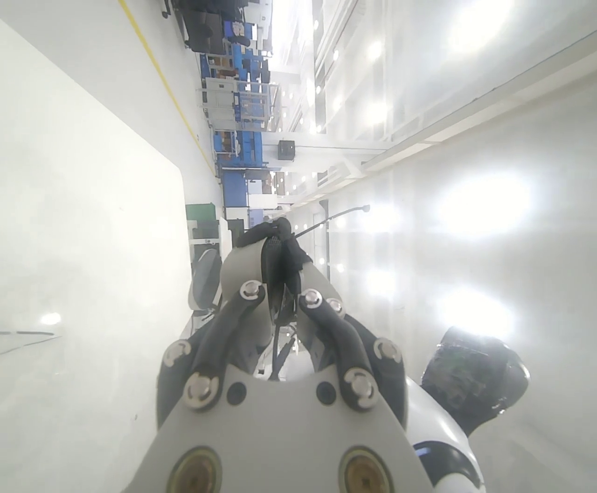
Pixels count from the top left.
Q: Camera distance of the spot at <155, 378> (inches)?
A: roughly 19.7 inches
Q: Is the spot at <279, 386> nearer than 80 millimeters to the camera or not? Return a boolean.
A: true
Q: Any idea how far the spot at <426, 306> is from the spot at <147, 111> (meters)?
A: roughly 5.307 meters
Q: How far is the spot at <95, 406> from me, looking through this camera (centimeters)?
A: roughly 31.6 centimeters
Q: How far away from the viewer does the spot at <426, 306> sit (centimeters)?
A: roughly 412.6 centimeters
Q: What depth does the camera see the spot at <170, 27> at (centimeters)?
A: roughly 279.9 centimeters
